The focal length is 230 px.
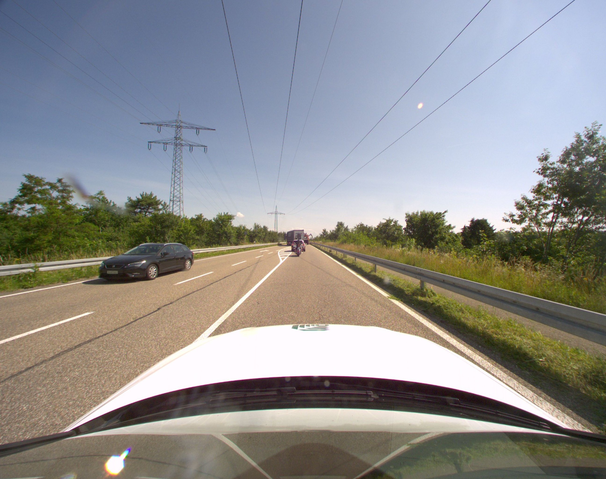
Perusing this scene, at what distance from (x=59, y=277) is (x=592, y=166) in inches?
958

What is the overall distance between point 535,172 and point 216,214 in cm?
3771

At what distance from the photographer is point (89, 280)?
8.71 meters

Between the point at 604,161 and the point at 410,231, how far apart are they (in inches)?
819

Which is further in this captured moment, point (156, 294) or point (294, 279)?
point (294, 279)

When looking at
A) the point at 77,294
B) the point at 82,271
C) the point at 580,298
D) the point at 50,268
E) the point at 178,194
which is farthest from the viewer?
the point at 178,194

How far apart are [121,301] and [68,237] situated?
17327 millimetres

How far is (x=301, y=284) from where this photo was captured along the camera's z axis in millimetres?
7451

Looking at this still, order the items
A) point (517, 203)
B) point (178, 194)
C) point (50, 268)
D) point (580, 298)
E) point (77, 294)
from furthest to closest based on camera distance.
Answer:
point (178, 194)
point (517, 203)
point (50, 268)
point (77, 294)
point (580, 298)

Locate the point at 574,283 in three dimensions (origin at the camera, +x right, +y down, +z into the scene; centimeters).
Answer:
(629, 105, 534)

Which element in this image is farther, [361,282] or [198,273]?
[198,273]

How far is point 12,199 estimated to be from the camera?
45.1 feet

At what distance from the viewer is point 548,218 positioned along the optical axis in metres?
15.8

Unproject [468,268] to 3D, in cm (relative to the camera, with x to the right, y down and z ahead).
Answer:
(621, 115, 875)

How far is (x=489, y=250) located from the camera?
11.8 metres

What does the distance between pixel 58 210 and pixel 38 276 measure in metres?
9.32

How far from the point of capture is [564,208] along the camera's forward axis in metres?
14.7

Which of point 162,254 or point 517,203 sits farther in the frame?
point 517,203

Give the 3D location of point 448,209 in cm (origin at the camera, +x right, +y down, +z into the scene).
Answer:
(1706, -340, 2732)

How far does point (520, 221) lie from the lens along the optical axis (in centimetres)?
1623

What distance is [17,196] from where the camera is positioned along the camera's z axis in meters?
14.5

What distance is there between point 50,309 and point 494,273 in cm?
1248

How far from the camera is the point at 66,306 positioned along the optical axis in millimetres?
5265
